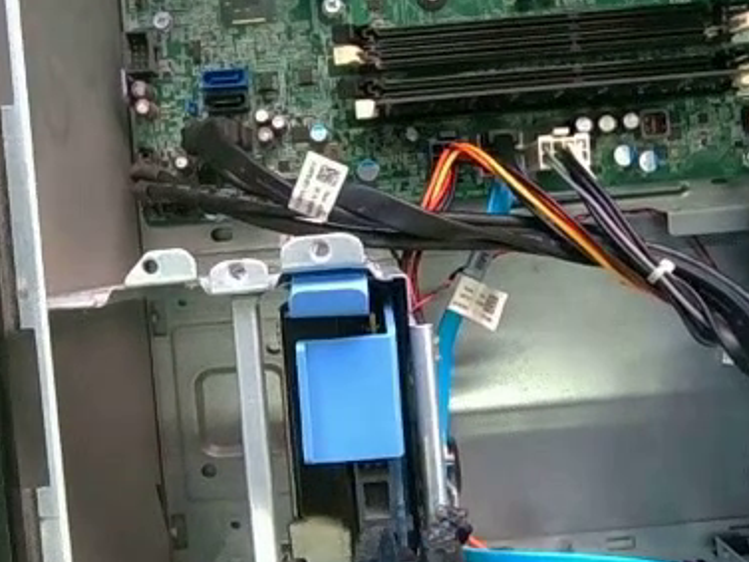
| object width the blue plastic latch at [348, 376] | 2.1 centimetres |
